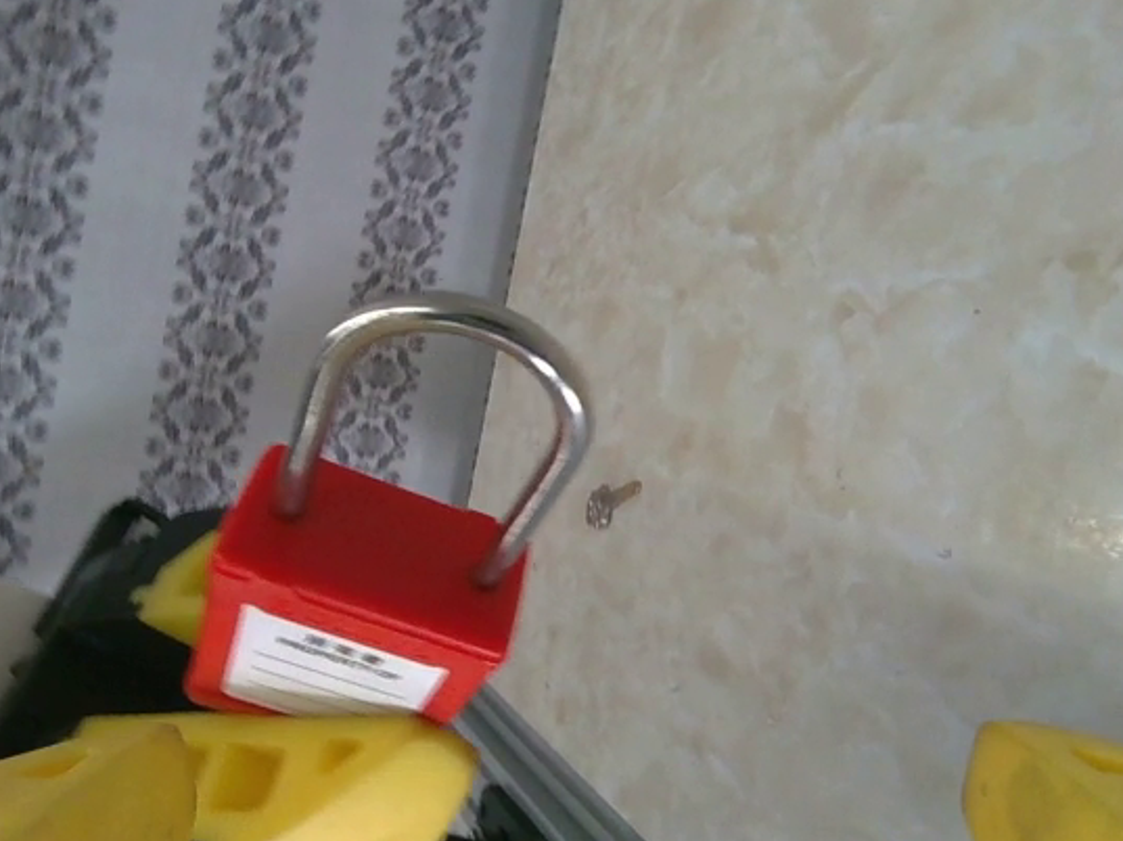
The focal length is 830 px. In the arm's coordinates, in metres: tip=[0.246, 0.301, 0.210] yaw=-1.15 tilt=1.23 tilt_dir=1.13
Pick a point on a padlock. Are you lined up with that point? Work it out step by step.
Padlock: at (360, 591)
Spot straight below the gripper: right of the image
Error right in the image ~ -0.014 m
Error up in the image ~ 0.020 m
Image right, in the arm's axes = (cos(yaw), sin(yaw)) = (cos(-1.15), sin(-1.15)) = (0.408, -0.913)
Image up, in the arm's axes = (-sin(yaw), cos(yaw)) = (0.913, 0.408)
Move = error right * image right + error up * image up = -0.014 * (0.408, -0.913) + 0.020 * (0.913, 0.408) = (0.013, 0.021) m
Target = tip + move = (0.246, 0.301) + (0.013, 0.021) = (0.259, 0.322) m
Distance to move = sqrt(0.013**2 + 0.021**2) = 0.025 m
Lined up (within 0.02 m)? 0.025 >= 0.02, so no
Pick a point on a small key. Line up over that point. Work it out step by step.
Small key: at (611, 496)
Spot straight below the gripper: right of the image
Error right in the image ~ -0.301 m
Error up in the image ~ 0.142 m
Image right, in the arm's axes = (cos(yaw), sin(yaw)) = (cos(-1.15), sin(-1.15)) = (0.408, -0.913)
Image up, in the arm's axes = (-sin(yaw), cos(yaw)) = (0.913, 0.408)
Move = error right * image right + error up * image up = -0.301 * (0.408, -0.913) + 0.142 * (0.913, 0.408) = (0.007, 0.333) m
Target = tip + move = (0.246, 0.301) + (0.007, 0.333) = (0.253, 0.634) m
Distance to move = sqrt(0.007**2 + 0.333**2) = 0.333 m
Lined up already (within 0.02 m)? 0.333 >= 0.02, so no
